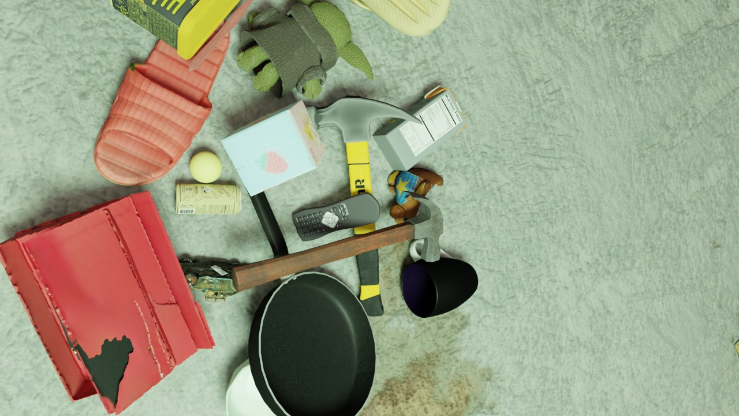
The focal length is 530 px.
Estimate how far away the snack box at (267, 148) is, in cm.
66.5
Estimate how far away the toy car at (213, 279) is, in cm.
69.2
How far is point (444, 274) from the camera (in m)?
0.770
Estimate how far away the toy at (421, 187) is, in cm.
80.3
